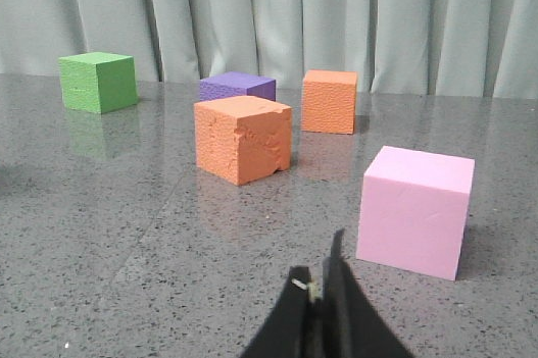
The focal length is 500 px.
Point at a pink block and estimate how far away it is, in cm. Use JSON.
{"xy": [414, 210], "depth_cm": 29.9}
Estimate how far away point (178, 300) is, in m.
0.278
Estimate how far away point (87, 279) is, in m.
0.292
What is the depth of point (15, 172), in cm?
42.9
